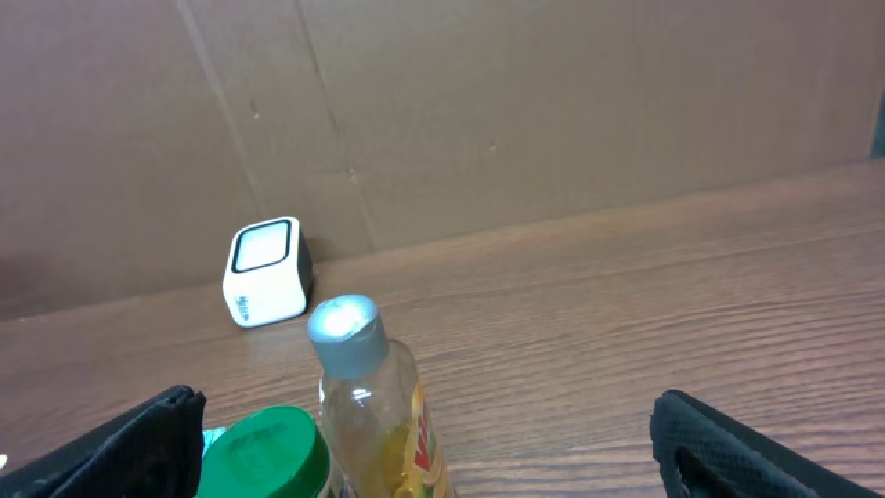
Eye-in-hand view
what side of the green-lidded jar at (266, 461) is the gripper on, horizontally speaking, in this image?
A) right
B) left
Answer:
A
Is the silver cap at (346, 327) farther than 19 cm from the gripper's fingertips by straight-line distance?
A) No
B) Yes
Answer:
A
To get to the silver cap at (346, 327), what vertical direction in the photo does the green-lidded jar need to move in?
A) up
B) down
Answer:
A
Would going 5 cm forward take the gripper's fingertips beyond the green-lidded jar?
A) No
B) Yes
Answer:
A
